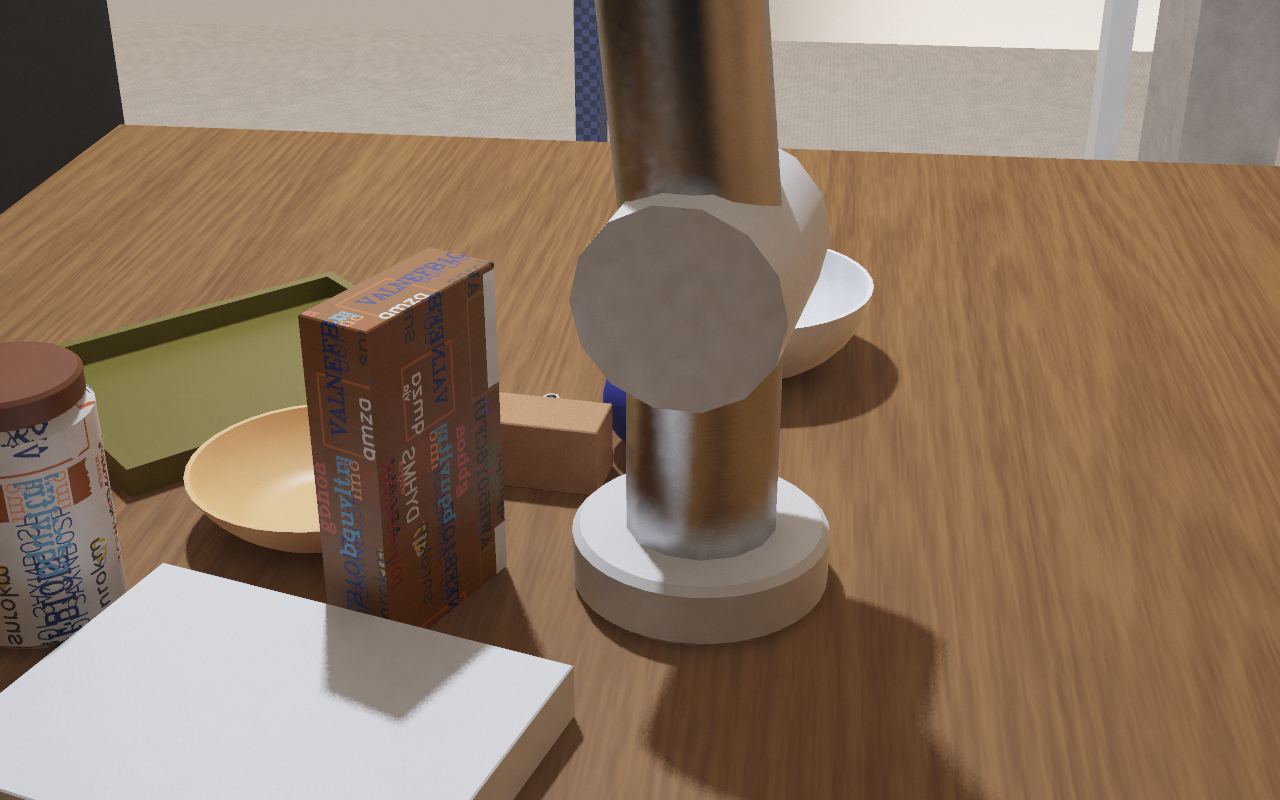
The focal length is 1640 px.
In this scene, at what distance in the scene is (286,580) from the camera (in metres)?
0.869

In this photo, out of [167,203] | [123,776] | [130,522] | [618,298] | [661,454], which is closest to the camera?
[123,776]

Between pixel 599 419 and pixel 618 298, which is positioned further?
pixel 599 419

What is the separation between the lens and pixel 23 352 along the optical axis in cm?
80.1

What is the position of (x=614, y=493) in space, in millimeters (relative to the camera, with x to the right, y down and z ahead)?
(-14, 50, 881)

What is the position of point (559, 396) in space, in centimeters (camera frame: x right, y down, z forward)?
(-5.2, -0.2, 106.2)

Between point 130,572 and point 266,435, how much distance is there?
0.122 m

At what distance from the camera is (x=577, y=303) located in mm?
757

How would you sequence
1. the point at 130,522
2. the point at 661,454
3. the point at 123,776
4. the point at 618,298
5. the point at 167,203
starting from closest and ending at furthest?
the point at 123,776
the point at 618,298
the point at 661,454
the point at 130,522
the point at 167,203

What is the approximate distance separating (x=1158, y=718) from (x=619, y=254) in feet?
1.085

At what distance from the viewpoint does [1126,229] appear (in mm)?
1332

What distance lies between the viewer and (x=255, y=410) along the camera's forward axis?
103.8 centimetres

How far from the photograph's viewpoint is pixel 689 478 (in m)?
0.802

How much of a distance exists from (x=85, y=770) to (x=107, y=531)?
16.1 centimetres

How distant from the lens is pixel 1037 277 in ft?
4.073

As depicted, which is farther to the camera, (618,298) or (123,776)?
(618,298)

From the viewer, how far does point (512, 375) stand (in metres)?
1.090

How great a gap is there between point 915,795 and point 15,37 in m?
1.035

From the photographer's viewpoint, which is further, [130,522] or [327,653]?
[130,522]

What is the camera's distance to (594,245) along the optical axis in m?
0.741

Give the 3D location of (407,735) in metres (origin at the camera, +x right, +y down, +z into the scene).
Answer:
(-0.100, 0.144, 0.706)

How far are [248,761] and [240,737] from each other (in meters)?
0.017

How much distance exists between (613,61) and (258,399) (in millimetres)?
426
